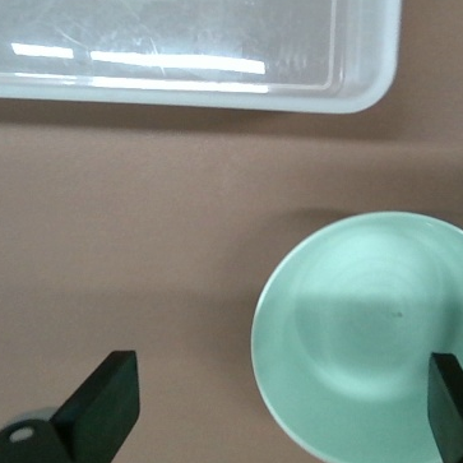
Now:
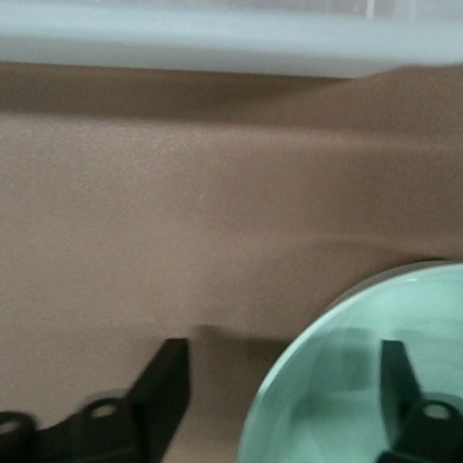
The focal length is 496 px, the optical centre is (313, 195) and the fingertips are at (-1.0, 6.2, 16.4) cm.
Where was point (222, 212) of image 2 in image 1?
[238, 190]
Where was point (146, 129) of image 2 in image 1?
[189, 137]
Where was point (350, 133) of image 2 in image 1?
[319, 138]
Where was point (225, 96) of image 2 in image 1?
[240, 116]
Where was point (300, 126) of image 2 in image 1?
[288, 135]
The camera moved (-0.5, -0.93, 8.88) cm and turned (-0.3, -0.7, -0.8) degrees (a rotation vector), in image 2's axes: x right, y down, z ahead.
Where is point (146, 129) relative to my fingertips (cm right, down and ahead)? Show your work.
In image 1: (189, 137)
Lens distortion: small
With the camera's turn undone = (189, 137) rotated by (0.3, 0.7, 0.8) degrees = (196, 133)
Disparity in x = 196 - 146 = 50 px
Pixels from centre = 196 - 313 = -117 px
Depth = (focal length * move right - pixels from centre * move ahead) / disparity = (496 * (-0.5) - (-117) * 8.88) / 50 = (-248 - (-1038.96)) / 50 = 790.96 / 50 = 15.8 cm
Right of the camera = (x - centre x) * depth / focal length = (146 - 313) * 15.8 / 496 = -5.3 cm
Down from the camera = (y - centre y) * depth / focal length = (129 - 195) * 15.8 / 496 = -2.1 cm
Offset = (right, down, depth) - fingertips = (-5.3, -2.1, 15.8) - (-1.0, 6.2, 16.4) = (-4.3, -8.3, -0.6) cm
Between the fingers? no
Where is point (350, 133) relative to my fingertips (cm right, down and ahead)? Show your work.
In image 1: (319, 138)
Lens distortion: small
With the camera's turn undone = (319, 138) rotated by (0.3, 0.7, 0.8) degrees = (326, 135)
Disparity in x = 326 - 350 = -24 px
Pixels from centre = 326 - 313 = 13 px
Depth = (focal length * move right - pixels from centre * move ahead) / disparity = (496 * (-0.5) - 13 * 8.88) / (-24) = (-248 - 115.44) / (-24) = -363.44 / (-24) = 15.1 cm
Right of the camera = (x - centre x) * depth / focal length = (350 - 313) * 15.1 / 496 = 1.1 cm
Down from the camera = (y - centre y) * depth / focal length = (133 - 195) * 15.1 / 496 = -1.9 cm
Offset = (right, down, depth) - fingertips = (1.1, -1.9, 15.1) - (-1.0, 6.2, 16.4) = (2.1, -8.1, -1.3) cm
Between the fingers? no
